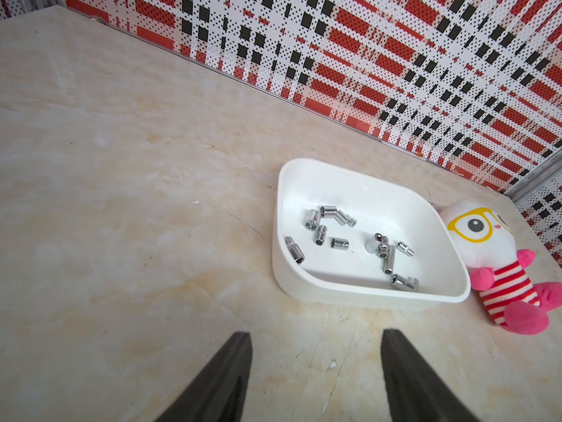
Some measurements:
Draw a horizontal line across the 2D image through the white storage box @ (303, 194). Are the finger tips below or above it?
In the 2D image, the finger tips are below the white storage box @ (303, 194).

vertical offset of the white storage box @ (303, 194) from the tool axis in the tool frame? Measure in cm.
The gripper should go 4.7 cm down.

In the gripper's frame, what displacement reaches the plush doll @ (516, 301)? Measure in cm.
Measured from the fingertips in gripper coordinates, the plush doll @ (516, 301) lies 27.5 cm to the right, 16.2 cm down and 17.1 cm forward.

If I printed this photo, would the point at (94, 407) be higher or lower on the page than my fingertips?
The point at (94, 407) is lower in the photo.

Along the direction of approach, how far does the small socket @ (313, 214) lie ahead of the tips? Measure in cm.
Around 21.6 cm to go.

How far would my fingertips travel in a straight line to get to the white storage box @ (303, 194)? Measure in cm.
Roughly 25.1 cm.

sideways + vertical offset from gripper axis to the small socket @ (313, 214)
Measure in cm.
It's 0.2 cm to the left and 6.2 cm down in the gripper's frame.

